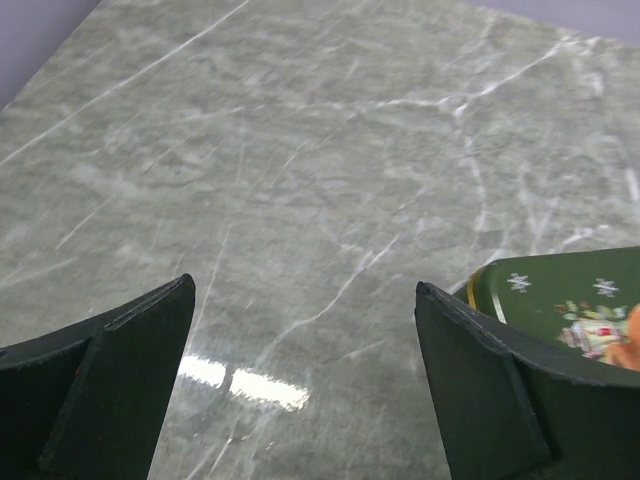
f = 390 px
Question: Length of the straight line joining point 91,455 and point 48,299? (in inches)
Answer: 6.7 in.

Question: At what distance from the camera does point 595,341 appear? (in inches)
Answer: 6.7 in.

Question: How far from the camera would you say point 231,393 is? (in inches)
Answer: 8.1 in.

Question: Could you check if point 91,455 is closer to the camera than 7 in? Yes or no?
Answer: Yes.

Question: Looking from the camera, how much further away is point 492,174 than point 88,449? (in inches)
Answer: 8.1 in.

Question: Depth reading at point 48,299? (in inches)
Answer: 8.6 in.

